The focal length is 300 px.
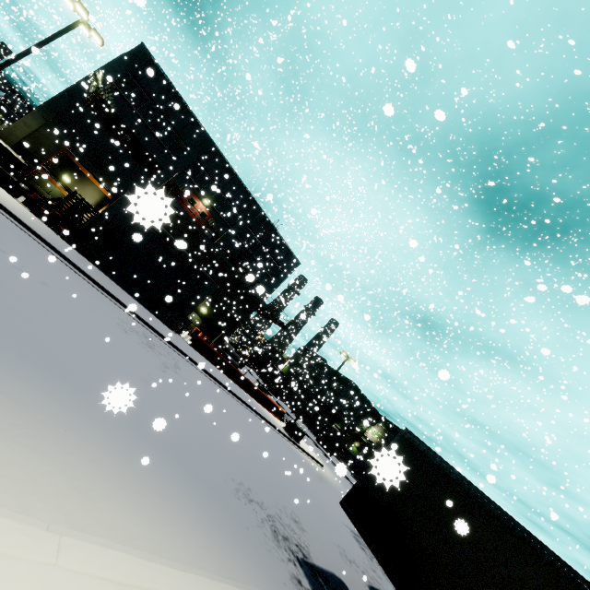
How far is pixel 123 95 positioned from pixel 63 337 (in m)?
25.9

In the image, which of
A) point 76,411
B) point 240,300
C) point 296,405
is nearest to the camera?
point 76,411

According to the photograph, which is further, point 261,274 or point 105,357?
point 261,274

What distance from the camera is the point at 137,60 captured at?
24.5 meters

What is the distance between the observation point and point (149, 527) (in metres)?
4.70

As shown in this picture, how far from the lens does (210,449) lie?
958 centimetres

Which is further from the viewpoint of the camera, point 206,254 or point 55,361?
point 206,254

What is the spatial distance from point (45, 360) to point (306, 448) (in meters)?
26.8

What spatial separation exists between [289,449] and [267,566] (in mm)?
16260

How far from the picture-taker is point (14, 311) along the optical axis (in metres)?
6.99

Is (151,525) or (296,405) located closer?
(151,525)

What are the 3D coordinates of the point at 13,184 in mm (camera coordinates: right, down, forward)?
(-15782, -6173, 16531)

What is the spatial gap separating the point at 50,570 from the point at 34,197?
2137 centimetres

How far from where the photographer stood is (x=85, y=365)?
7539 mm

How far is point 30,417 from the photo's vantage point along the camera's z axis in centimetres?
465

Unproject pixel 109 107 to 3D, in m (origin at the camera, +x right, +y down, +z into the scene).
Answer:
(-15.34, -15.49, 24.36)

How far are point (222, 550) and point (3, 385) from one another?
490 centimetres

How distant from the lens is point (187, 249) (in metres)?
29.8

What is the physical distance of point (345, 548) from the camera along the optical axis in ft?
40.2

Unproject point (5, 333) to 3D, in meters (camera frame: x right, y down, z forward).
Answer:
(-5.86, 0.77, 5.96)

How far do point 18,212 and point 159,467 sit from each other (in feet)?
51.6

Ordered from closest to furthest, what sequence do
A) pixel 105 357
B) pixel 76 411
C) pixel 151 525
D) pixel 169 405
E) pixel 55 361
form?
pixel 151 525 < pixel 76 411 < pixel 55 361 < pixel 105 357 < pixel 169 405

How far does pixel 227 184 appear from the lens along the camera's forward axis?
30500 millimetres
